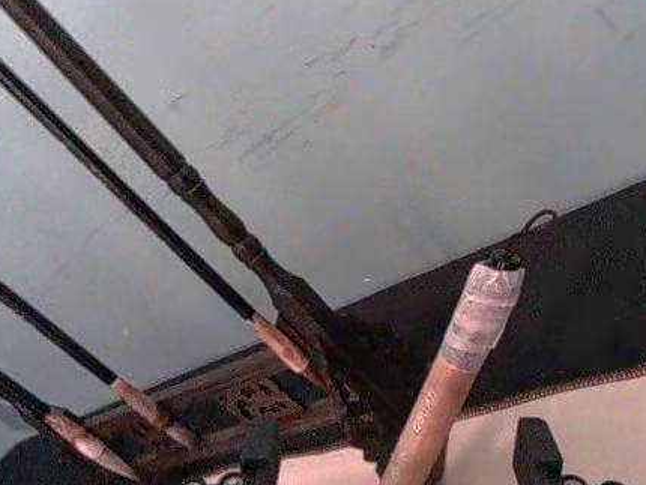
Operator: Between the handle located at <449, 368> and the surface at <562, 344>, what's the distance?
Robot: 18.1 centimeters
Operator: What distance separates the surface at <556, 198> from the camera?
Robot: 41.0 centimeters
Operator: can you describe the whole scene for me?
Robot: several dark-handled brushes with pale tips hang beside a dark, carved wooden frame against a plain grayish surface. a tan rod with tape around its end and a small dark loop pokes in from the bottom, and two black gripper tips show at the bottom edge. there's also a strip of black material and a cream-colored area along the lower right.
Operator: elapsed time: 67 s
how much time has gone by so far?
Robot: 67 seconds
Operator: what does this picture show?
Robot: a few brushes hanging from a dark carved wooden stand, with a light brown stick wrapped in clear tape at one end in the foreground.
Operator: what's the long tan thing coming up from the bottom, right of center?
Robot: a tan rod with a taped end
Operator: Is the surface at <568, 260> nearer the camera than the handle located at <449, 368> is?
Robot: Nope
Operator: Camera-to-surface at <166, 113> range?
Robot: 45.6 centimeters
